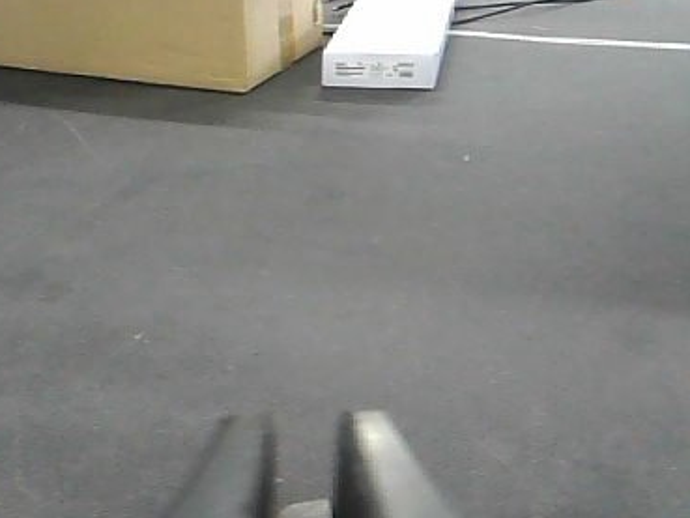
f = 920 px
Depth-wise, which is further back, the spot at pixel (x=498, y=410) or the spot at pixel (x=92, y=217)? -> spot at pixel (x=92, y=217)
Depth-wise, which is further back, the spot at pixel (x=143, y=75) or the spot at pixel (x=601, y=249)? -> spot at pixel (x=143, y=75)
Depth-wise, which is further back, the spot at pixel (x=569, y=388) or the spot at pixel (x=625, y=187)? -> spot at pixel (x=625, y=187)
